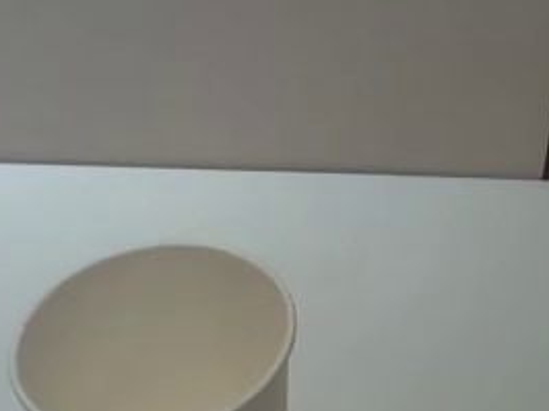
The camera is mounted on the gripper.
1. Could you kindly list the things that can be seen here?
There is a pale round cup or container, a whitish flat surface, a plain grey-brown background and a small dark strip at the right edge.
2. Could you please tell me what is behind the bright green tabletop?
The surface is whitish, not green; a plain grey-brown wall.
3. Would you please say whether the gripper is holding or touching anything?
No gripper fingers are visible, and nothing can be seen being held or touched.
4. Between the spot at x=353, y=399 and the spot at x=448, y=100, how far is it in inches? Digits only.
7.7
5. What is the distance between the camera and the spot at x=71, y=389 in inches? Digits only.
11.4
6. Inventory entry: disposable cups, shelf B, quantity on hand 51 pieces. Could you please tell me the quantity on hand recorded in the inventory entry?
The recorded quantity on hand is 51 pieces.
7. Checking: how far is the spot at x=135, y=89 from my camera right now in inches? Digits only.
20.2
